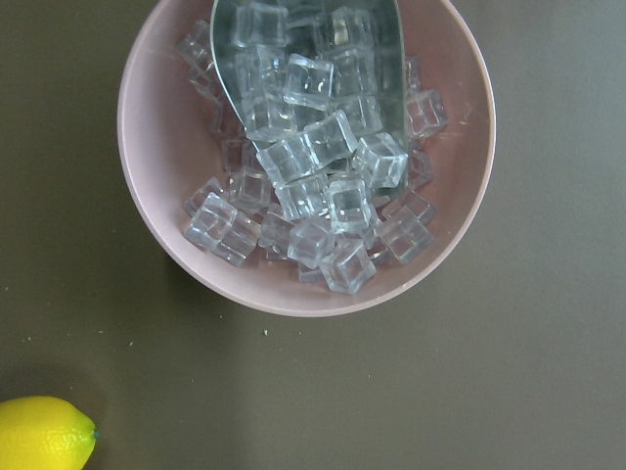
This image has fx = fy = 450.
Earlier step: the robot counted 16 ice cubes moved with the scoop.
The surface at column 266, row 221 vs the metal scoop located at column 390, row 34: is the first one nearer the camera? Return a boolean.
Answer:
False
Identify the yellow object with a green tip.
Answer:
It is a lemon, or an imitation of one.
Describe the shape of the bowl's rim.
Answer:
The bowl's rim is round.
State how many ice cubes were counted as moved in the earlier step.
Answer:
16 ice cubes
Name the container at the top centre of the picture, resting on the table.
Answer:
A pink bowl
